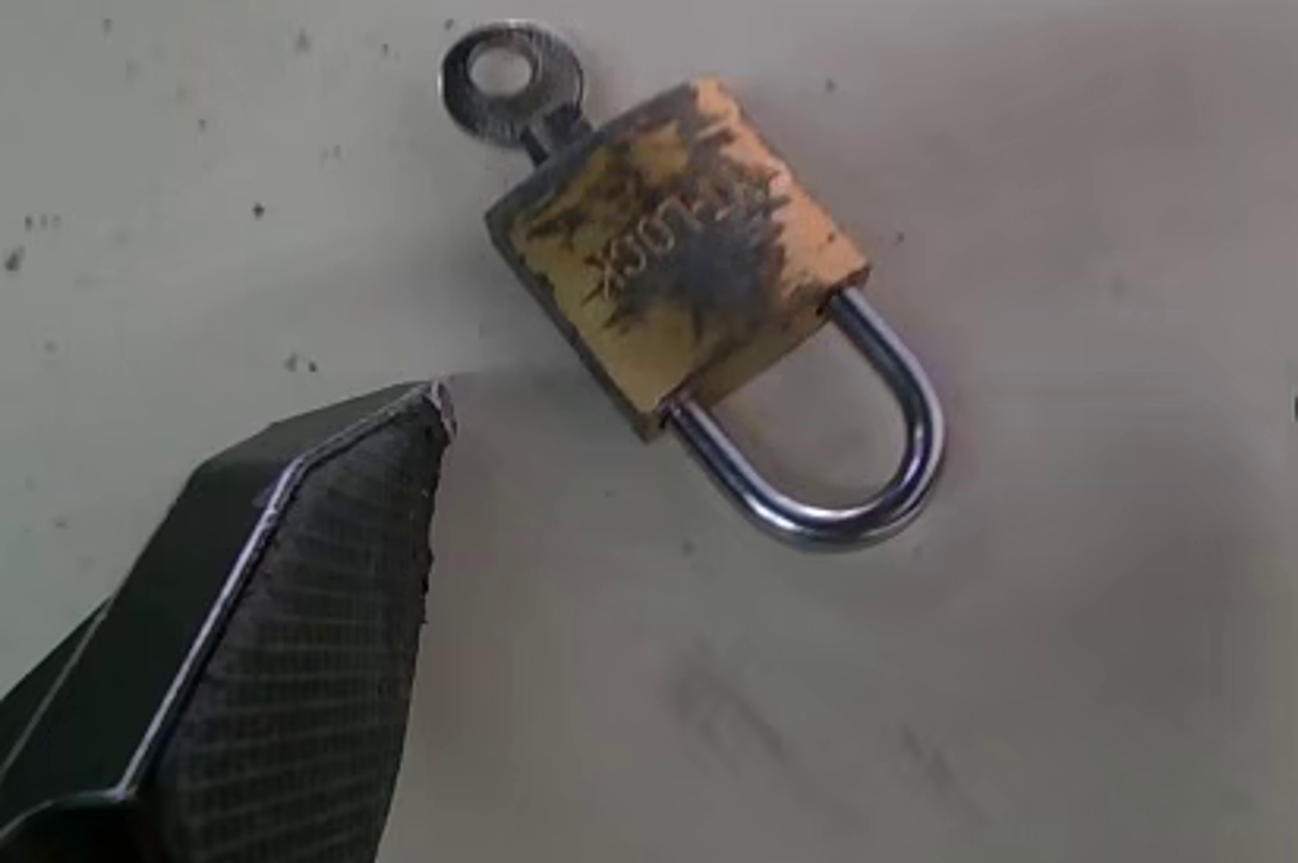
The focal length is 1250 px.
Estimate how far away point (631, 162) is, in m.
0.10
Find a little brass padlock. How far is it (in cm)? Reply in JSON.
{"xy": [660, 231], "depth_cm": 10.0}
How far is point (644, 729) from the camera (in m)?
0.10
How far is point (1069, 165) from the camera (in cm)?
11.7
